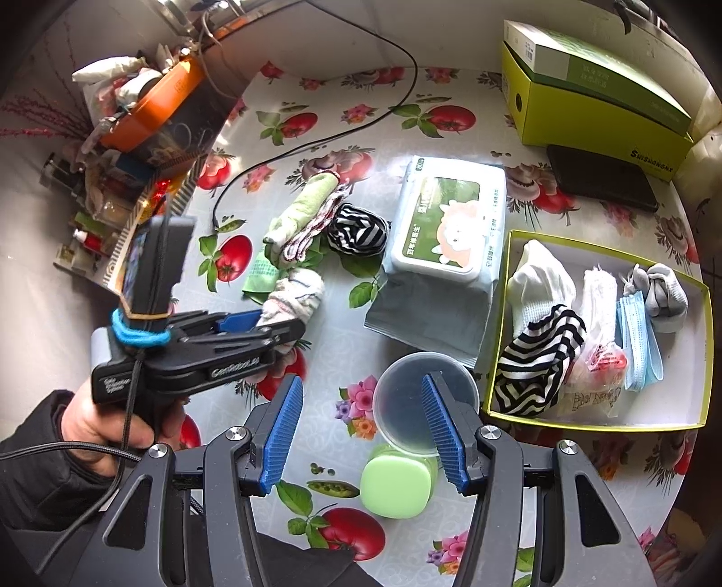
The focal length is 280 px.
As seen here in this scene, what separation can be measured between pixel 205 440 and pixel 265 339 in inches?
8.60

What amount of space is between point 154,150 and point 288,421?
27.53 inches

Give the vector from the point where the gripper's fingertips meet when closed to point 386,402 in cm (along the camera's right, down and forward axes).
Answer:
(1.6, 2.7, 4.7)

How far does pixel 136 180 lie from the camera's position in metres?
0.482

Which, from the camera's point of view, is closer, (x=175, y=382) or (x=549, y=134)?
(x=175, y=382)

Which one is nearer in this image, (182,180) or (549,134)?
(549,134)

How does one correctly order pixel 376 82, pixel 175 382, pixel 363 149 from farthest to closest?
pixel 376 82 > pixel 363 149 > pixel 175 382

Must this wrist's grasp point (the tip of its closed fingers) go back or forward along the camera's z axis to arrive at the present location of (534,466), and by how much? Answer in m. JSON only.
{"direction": "back", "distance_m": 0.066}

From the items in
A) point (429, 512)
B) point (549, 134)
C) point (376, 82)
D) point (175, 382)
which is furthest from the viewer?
point (376, 82)

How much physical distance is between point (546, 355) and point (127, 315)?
0.261 metres

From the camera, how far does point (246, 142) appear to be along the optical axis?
39.3 centimetres

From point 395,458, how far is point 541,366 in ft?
0.390

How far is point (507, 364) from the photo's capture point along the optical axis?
0.184 meters

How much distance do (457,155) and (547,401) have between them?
0.278 m

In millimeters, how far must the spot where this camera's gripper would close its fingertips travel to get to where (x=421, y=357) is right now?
62

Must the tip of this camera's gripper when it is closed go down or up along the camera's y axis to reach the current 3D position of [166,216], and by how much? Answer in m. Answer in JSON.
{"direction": "up", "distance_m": 0.085}

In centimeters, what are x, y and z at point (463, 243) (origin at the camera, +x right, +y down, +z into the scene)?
(7.2, -4.5, 18.2)

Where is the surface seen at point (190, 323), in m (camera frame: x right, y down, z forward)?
(-0.142, 0.014, 0.201)

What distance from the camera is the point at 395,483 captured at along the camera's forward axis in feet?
0.516

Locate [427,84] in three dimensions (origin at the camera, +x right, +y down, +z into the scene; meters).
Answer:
(0.110, -0.367, 0.339)

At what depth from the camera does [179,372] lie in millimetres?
125

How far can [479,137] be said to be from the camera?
0.922 ft

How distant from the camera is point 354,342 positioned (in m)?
0.258

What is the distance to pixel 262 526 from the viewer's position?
229 mm

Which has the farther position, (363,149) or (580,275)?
(363,149)

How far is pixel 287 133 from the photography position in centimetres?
38.9

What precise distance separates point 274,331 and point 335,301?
79 mm
